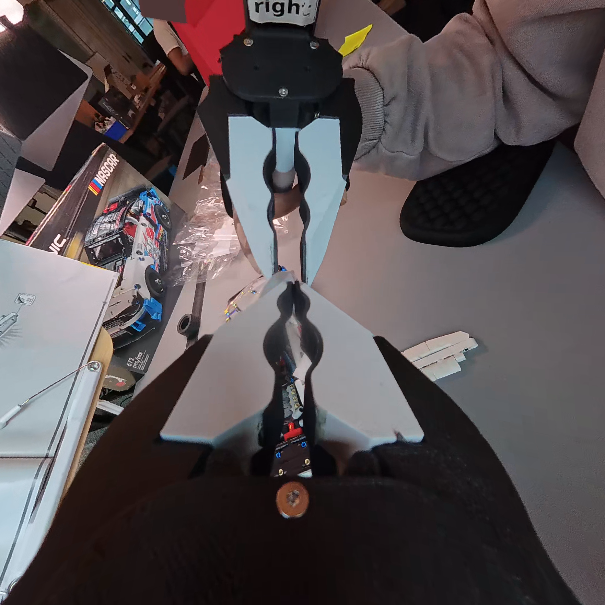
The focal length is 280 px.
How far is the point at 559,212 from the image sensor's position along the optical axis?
0.944 feet

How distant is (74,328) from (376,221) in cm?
43.6

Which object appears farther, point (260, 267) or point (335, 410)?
point (260, 267)

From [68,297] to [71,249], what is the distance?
15.6cm

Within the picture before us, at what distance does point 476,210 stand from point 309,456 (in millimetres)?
319

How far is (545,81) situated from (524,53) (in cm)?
3.2

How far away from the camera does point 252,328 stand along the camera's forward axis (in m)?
0.099

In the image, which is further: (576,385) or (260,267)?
(576,385)

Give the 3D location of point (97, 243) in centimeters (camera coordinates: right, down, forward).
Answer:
(-37.7, -10.7, 50.2)

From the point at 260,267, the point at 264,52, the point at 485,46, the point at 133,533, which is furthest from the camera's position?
the point at 485,46

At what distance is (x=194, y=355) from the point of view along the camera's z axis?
0.086 metres

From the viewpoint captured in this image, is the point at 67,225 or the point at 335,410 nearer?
the point at 335,410

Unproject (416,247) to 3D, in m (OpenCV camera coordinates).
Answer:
(0.145, -0.069, 0.358)

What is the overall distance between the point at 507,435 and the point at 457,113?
0.303 metres

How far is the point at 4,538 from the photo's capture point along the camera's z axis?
0.217m

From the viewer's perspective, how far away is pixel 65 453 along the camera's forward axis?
0.264 meters

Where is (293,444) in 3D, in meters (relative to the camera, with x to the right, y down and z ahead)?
(-0.010, 0.149, 0.282)

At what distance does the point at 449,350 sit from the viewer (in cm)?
27.4

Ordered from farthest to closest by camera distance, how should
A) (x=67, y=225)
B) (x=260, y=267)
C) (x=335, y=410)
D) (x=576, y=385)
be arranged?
(x=67, y=225)
(x=576, y=385)
(x=260, y=267)
(x=335, y=410)

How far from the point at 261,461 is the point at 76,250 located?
1.558 feet

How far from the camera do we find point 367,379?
80 millimetres

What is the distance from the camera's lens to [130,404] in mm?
69

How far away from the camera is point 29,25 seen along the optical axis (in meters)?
0.341
